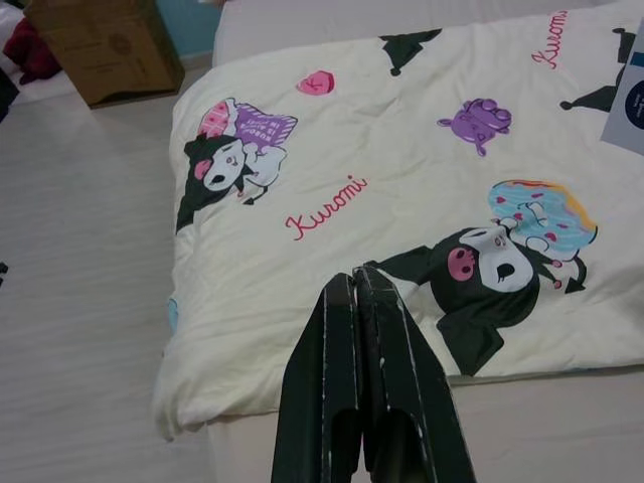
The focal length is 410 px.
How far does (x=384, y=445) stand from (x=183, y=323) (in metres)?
0.501

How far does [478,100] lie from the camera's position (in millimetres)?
668

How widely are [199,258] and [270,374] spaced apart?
21.1 centimetres

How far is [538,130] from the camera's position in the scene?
0.625 metres

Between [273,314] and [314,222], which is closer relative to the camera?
[273,314]

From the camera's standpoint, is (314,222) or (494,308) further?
(314,222)

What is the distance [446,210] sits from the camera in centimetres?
54.9

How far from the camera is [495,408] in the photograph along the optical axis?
0.433 m

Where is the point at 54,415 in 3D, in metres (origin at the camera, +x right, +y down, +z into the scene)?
(-0.589, 0.360, 0.884)

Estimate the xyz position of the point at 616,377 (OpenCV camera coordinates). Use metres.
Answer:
(0.300, 0.137, 0.437)

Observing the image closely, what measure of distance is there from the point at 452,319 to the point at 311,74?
0.502m

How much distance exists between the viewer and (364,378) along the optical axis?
0.075m

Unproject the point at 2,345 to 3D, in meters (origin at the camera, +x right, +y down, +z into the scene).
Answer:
(-0.800, 0.241, 1.008)

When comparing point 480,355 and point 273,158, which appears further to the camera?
point 273,158

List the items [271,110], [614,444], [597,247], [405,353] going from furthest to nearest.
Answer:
1. [271,110]
2. [597,247]
3. [614,444]
4. [405,353]

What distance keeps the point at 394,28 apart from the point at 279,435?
0.965 meters

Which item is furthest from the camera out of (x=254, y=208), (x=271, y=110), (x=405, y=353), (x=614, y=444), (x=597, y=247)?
(x=271, y=110)

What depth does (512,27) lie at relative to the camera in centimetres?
74.9

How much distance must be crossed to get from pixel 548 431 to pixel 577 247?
0.713 feet

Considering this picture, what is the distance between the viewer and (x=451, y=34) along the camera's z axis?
753 millimetres

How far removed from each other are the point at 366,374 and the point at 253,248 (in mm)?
488

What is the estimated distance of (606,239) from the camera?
502 millimetres

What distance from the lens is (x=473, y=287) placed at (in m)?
0.482
